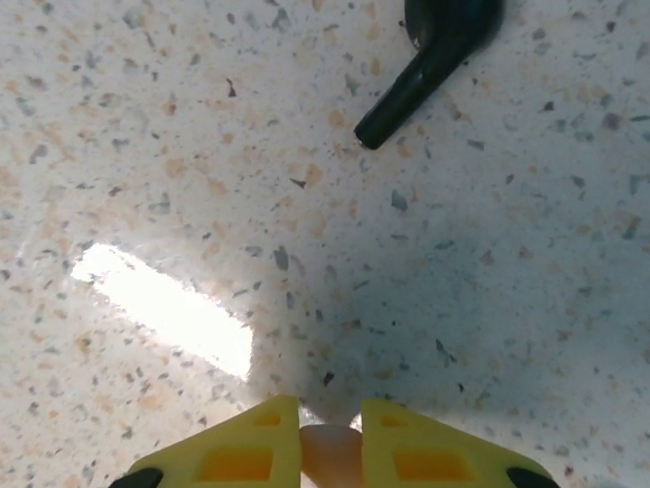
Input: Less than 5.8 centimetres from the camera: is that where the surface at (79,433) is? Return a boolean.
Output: false
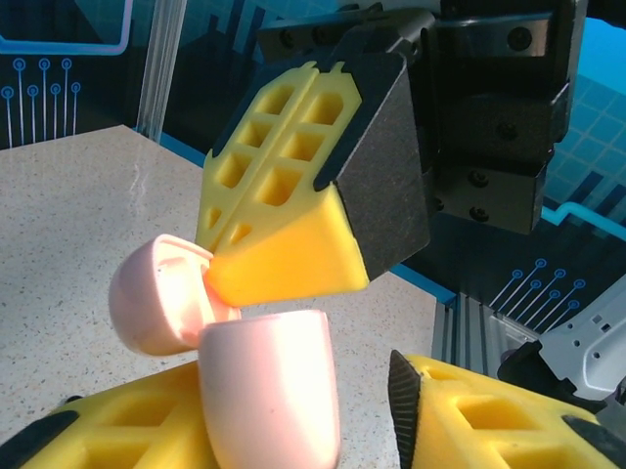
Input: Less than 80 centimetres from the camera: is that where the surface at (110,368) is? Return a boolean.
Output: true
